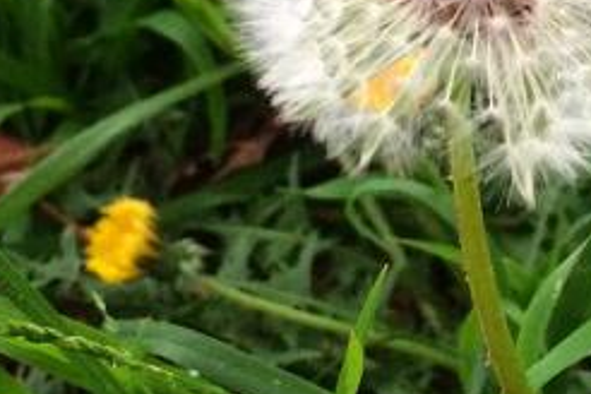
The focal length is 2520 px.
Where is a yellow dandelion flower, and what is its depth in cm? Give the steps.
Location: (121, 239)
Edge pixels: (104, 279), (140, 200)
Apparent size = √((140 − 104)² + (279 − 200)²) = 87 px
Real size ≈ 1.1 cm
Distance from the camera = focal length × real size / apparent size = 2520 × 1.1 / 87 = 31.9 cm
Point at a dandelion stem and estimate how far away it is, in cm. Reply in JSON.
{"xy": [503, 335], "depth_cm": 24.9}
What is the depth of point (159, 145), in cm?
36.4
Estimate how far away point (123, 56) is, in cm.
37.0
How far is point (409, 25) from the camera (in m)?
0.244
